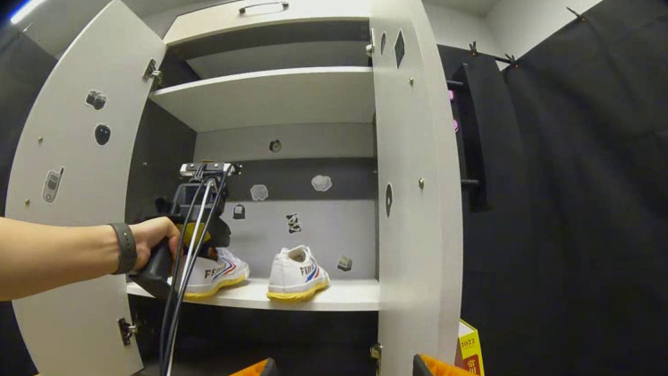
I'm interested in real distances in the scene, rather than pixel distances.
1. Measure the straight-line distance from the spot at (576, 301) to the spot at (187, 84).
~123.7 cm
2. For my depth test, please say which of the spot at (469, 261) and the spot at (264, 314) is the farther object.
The spot at (469, 261)
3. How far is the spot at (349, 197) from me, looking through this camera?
~71.0 cm
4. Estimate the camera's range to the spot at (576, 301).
~58.2 cm
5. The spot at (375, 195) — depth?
~70.8 cm
